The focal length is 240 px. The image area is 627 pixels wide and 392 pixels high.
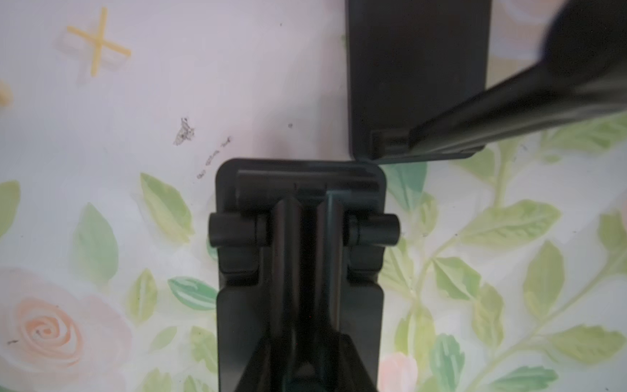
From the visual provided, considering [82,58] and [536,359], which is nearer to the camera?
[82,58]

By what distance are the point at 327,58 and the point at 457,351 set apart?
0.19 metres

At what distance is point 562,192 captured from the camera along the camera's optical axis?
6.00 inches

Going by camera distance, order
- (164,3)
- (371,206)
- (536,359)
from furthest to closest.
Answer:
(536,359), (164,3), (371,206)

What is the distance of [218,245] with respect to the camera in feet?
0.26

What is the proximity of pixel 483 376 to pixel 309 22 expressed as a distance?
0.785ft

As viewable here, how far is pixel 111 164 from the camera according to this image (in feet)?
0.43

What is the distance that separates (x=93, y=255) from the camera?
138mm

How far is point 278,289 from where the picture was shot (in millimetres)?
74

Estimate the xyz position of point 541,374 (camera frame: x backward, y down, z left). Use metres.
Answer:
(-0.174, 0.118, -0.161)

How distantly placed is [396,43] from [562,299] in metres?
0.19

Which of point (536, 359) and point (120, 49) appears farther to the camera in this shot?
point (536, 359)

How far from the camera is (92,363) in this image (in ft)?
0.49

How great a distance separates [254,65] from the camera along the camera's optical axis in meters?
0.13

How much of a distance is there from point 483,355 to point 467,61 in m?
0.18

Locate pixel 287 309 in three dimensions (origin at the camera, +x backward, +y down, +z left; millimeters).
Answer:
(-73, 33, 8)

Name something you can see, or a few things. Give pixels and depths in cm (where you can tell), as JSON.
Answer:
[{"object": "hinge pin", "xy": [225, 231]}, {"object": "black phone stand", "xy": [241, 317], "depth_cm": 8.5}]

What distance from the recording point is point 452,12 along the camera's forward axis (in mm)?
127
